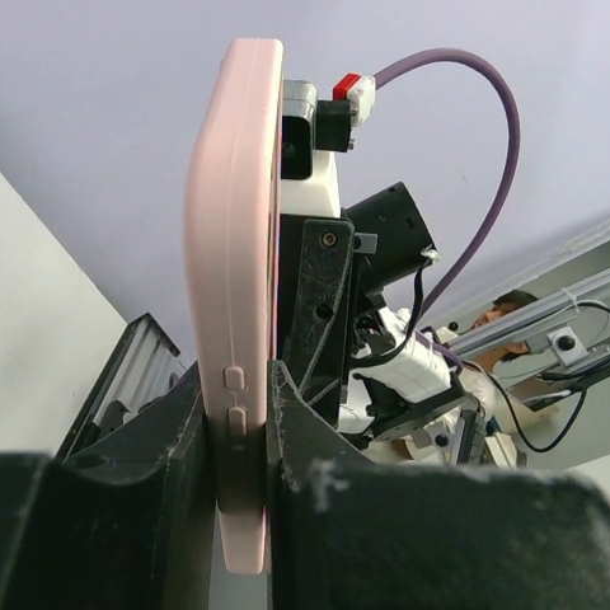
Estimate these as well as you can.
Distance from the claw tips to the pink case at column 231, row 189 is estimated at 86 millimeters.
